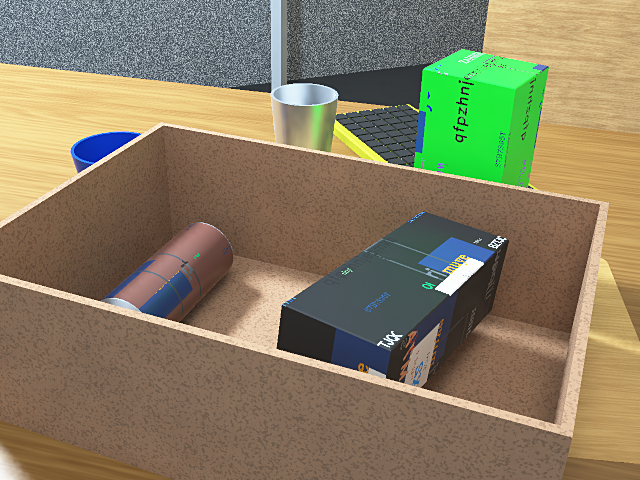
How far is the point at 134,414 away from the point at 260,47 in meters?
2.983

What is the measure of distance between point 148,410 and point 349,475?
128 mm

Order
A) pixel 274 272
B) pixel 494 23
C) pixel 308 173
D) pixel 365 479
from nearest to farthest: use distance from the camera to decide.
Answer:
1. pixel 365 479
2. pixel 308 173
3. pixel 274 272
4. pixel 494 23

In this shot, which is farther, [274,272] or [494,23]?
[494,23]

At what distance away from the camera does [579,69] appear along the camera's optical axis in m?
1.738

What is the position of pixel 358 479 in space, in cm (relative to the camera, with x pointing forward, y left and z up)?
(42.1, -2.1, -13.1)

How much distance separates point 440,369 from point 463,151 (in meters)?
0.174

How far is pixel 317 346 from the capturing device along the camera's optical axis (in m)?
0.442

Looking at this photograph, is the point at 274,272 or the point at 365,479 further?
the point at 274,272

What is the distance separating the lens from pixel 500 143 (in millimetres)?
595

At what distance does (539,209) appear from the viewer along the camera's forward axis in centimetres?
58.3

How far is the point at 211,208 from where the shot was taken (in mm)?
700

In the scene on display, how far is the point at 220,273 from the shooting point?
646 mm

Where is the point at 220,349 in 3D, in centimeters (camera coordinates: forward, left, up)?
(41.5, 5.4, -5.9)

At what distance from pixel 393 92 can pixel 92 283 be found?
111.02 inches

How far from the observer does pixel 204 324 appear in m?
0.621

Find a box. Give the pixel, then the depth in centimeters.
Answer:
(398, 301), 46.6 centimeters

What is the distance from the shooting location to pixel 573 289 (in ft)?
1.978
